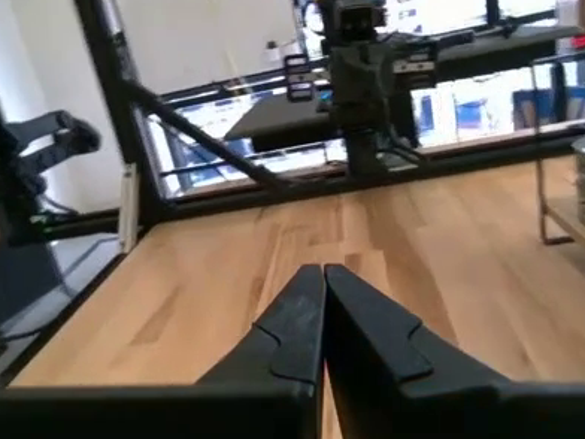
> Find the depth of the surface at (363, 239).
23 inches
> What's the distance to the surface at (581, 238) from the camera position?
16 inches
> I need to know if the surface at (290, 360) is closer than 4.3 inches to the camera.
yes
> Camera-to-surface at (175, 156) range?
33 inches
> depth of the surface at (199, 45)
112 inches
